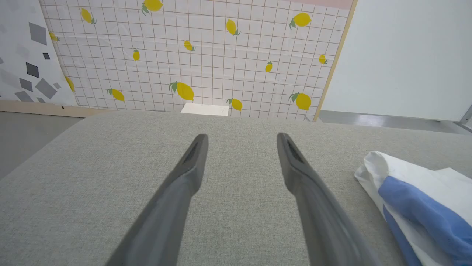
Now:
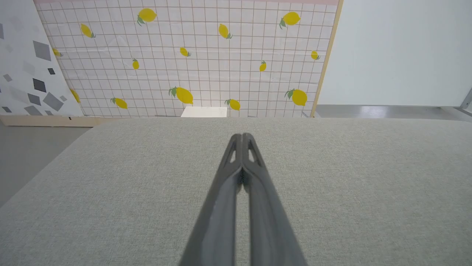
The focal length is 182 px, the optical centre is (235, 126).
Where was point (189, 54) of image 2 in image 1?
[194, 48]
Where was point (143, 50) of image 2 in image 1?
[146, 41]
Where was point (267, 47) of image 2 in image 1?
[274, 47]
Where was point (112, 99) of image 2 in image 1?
[108, 90]
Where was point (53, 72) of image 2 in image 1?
[48, 57]
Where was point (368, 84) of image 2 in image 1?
[372, 92]
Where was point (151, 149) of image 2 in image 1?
[150, 146]
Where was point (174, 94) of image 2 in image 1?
[174, 89]
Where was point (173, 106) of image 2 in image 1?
[172, 102]
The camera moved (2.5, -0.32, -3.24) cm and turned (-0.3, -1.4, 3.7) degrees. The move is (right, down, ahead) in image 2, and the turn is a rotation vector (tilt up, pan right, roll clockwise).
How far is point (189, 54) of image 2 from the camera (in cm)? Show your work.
Same point in image 1: (194, 48)
Lens distortion: small
Without the rotation = (194, 48) rotated by (0.3, 1.4, -3.7) degrees = (194, 50)
Disparity in x = 194 - 189 = 5 px, too small to triangulate
Estimated depth ≈ 82.9 cm
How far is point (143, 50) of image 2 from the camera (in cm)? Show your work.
Same point in image 1: (146, 41)
Lens distortion: small
Without the rotation = (146, 41) rotated by (0.3, 1.4, -3.7) degrees = (146, 47)
Disparity in x = 146 - 143 = 3 px, too small to triangulate
Estimated depth ≈ 81.8 cm
